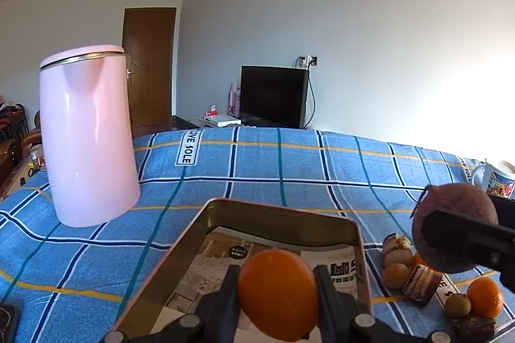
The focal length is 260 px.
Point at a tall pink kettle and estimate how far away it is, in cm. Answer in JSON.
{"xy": [85, 124], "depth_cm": 21.6}
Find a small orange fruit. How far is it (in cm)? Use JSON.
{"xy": [279, 298], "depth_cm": 9.2}
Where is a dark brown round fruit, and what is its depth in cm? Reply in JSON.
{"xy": [465, 199], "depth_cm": 9.8}
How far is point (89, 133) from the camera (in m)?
0.22
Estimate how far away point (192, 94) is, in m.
3.35
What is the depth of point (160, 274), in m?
0.17
